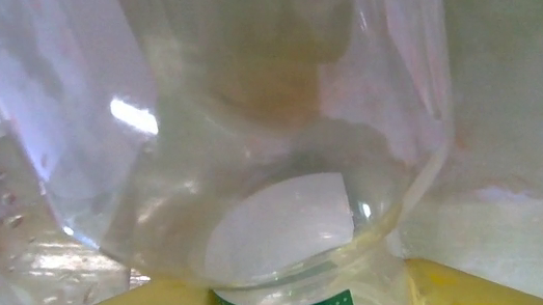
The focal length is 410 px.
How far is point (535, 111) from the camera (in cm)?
10.5
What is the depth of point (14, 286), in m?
0.122
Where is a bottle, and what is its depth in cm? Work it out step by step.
Location: (219, 88)
Edges: (5, 120), (450, 120)
Size in pixels = 450 - 5 = 445 px
Real size ≈ 11.9 cm
Depth = focal length · real size / size in pixels = 410 · 11.9 / 445 = 11.0 cm
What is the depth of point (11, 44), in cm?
10.4
